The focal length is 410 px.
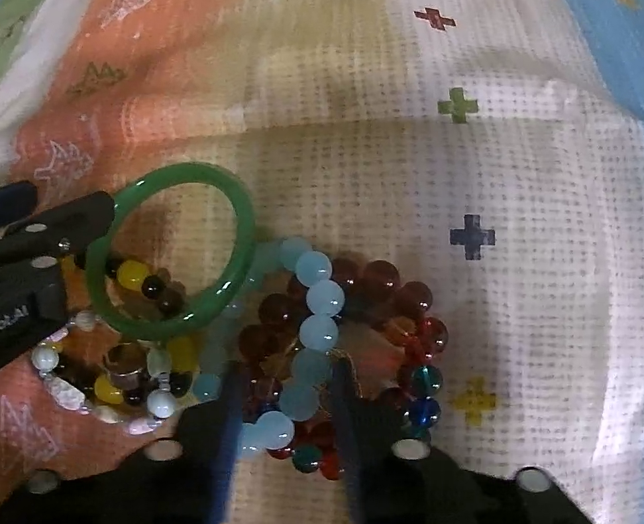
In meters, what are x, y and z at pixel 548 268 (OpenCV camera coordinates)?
(0.081, 0.002, 0.129)

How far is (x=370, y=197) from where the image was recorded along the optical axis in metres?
0.15

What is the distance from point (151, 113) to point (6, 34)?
0.25 metres

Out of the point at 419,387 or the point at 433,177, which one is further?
the point at 433,177

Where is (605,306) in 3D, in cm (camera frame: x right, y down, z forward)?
(10.4, 1.5, 12.2)

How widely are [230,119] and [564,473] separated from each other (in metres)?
0.19

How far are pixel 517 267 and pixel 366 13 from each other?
0.14m

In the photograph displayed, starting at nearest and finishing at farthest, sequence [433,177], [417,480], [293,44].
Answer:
[417,480] → [433,177] → [293,44]

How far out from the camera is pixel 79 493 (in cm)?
5.7

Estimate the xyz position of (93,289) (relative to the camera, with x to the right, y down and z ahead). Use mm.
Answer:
(-91, 10, 145)

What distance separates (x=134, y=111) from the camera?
177 millimetres

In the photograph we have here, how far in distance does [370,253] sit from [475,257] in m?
0.04

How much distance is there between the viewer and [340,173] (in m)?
0.15

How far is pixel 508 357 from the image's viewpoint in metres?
0.12

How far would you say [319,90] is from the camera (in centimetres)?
16.3

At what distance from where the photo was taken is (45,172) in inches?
7.04

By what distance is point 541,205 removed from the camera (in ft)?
0.44

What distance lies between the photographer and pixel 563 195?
134 mm

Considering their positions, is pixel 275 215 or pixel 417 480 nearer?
pixel 417 480

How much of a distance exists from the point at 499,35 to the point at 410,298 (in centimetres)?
13.6

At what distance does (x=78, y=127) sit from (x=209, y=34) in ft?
0.28

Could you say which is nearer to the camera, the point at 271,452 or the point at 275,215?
the point at 271,452

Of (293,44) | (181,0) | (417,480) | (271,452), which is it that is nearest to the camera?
(417,480)
